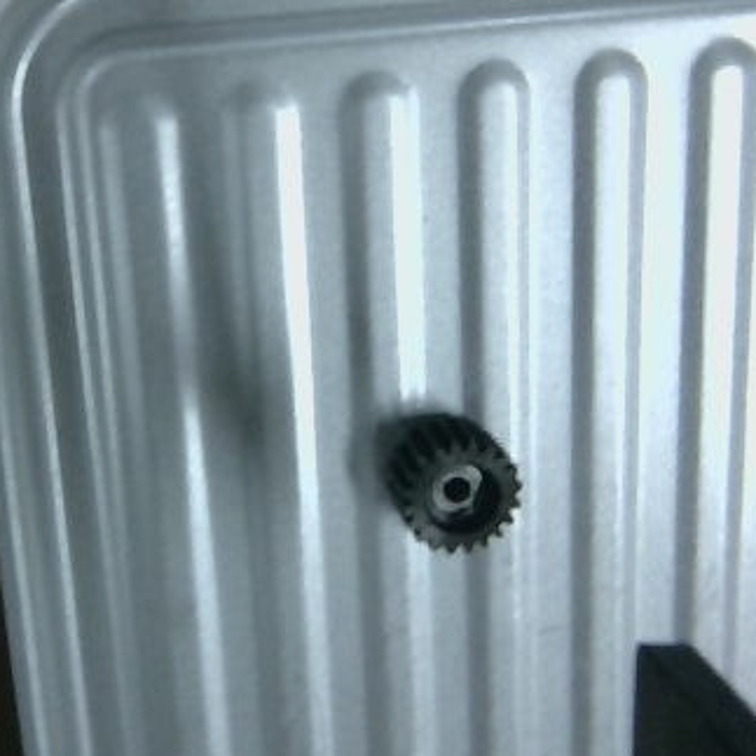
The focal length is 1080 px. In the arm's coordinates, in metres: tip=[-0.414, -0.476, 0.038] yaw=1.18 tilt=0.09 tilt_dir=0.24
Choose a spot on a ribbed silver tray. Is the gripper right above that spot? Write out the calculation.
Ribbed silver tray: pixel (581, 169)
Where the gripper would land: (269, 560)
Offset right in the picture ≈ 0.055 m
Offset up in the picture ≈ 0.072 m
Picture right, in the arm's axes = (cos(yaw), sin(yaw)) = (cos(1.18), sin(1.18)) = (0.381, 0.925)
Picture up, in the arm's axes = (-sin(yaw), cos(yaw)) = (-0.925, 0.381)
Move = offset right × picture right + offset up × picture up = 0.055 × (0.381, 0.925) + 0.072 × (-0.925, 0.381) = (-0.046, 0.078) m
Target = tip + move = (-0.414, -0.476) + (-0.046, 0.078) = (-0.460, -0.398) m
Length of the move = √((-0.046)² + 0.078²) = 0.091 m
Lined up (within 0.02 m)? 0.091 ≥ 0.02, so no
